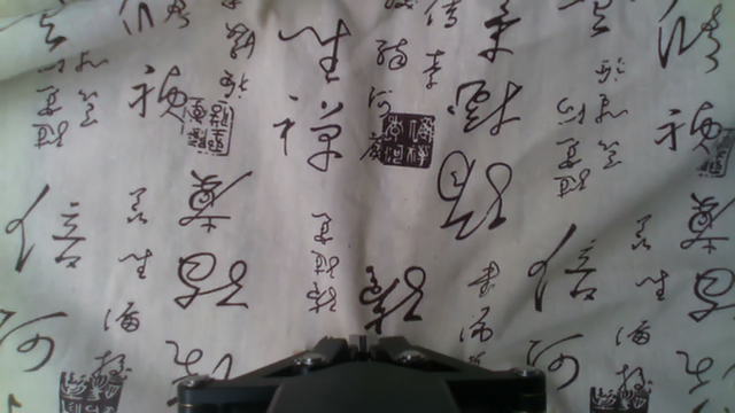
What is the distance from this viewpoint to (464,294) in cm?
29.8

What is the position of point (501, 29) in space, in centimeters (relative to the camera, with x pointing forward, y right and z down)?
(30.3, 7.6, -10.0)

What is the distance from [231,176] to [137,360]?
117mm

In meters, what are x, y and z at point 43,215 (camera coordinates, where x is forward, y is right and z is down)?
(0.297, -0.187, 0.008)

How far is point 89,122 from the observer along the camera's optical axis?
0.986ft

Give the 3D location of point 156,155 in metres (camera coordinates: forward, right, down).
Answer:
(0.301, -0.124, -0.027)

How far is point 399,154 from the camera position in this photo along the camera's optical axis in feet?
0.988

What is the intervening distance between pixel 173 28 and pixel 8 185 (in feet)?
0.431

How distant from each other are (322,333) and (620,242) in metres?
0.179

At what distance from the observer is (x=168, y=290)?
0.297m

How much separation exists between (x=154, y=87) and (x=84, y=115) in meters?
0.043

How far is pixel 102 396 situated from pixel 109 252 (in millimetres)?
81

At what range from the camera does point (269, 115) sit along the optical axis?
301 mm

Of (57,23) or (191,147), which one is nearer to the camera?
(57,23)

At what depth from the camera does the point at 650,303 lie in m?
0.298

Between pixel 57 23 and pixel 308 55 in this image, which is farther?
pixel 308 55

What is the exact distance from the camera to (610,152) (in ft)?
0.988

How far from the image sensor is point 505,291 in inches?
11.74

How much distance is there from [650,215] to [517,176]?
7.9 cm

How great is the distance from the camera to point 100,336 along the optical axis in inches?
11.62
